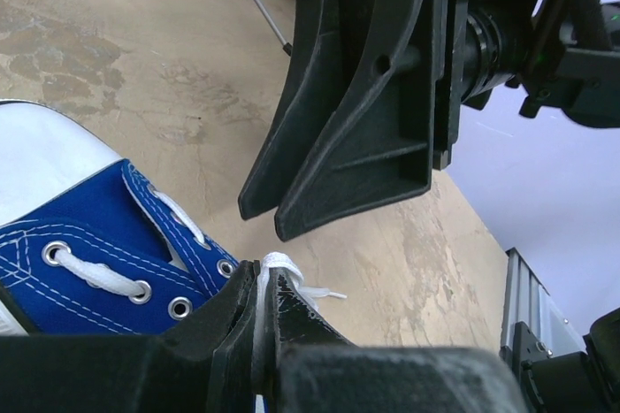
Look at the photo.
Relative to the gripper, is the shoe positioned on the left or the right in this image?
Answer: Left
Which direction must the white toe cap at pixel (26,154) be moved, horizontally, to be centred in the photograph?
Answer: Right
Picture-wise, does getting the shoe to the white toe cap at pixel (26,154) require moving it down or up?
Answer: Up
